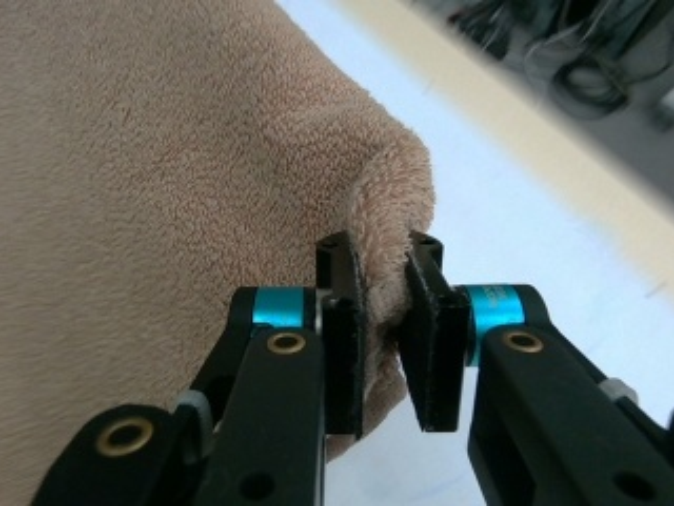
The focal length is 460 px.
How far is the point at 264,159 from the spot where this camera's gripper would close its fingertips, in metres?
0.07

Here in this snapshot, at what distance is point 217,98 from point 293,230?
0.06 meters

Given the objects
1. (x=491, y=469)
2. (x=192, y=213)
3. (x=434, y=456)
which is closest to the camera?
(x=491, y=469)

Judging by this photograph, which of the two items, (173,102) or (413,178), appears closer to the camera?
(413,178)

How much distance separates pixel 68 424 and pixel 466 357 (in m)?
0.18

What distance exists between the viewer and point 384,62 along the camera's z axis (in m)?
0.35

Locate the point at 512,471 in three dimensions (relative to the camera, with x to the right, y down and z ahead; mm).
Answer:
(24, 29, 62)

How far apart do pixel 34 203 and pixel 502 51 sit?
147.2 centimetres

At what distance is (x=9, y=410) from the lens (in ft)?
0.62

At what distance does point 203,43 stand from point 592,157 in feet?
0.96

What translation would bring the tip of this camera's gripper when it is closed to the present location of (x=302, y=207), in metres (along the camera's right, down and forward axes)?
(-0.017, -0.021, 0.031)

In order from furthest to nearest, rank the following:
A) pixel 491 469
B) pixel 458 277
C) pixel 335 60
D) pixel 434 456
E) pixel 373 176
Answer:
pixel 335 60 → pixel 458 277 → pixel 434 456 → pixel 373 176 → pixel 491 469

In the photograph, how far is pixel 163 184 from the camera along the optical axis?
0.581 feet

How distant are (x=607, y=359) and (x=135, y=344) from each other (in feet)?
0.77

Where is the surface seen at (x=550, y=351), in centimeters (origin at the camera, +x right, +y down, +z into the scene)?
(3.1, 1.4, 6.7)

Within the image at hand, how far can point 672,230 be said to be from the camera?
298 mm

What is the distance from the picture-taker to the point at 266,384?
6.1 centimetres

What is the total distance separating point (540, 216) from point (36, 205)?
0.28m

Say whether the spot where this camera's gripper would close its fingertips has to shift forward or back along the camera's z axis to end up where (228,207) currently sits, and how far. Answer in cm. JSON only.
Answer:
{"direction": "forward", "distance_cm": 5.3}

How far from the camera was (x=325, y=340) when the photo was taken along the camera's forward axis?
0.08 m

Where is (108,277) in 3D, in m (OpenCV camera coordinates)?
(-0.096, 0.010, 0.190)

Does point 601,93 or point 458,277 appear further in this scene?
point 601,93

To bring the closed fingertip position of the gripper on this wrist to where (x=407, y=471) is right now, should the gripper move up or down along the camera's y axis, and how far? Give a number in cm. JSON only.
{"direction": "down", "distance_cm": 9.4}

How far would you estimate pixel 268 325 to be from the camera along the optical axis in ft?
0.26

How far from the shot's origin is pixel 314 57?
15.6 centimetres

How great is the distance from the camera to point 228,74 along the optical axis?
16.3 centimetres

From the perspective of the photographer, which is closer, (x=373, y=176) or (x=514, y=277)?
(x=373, y=176)
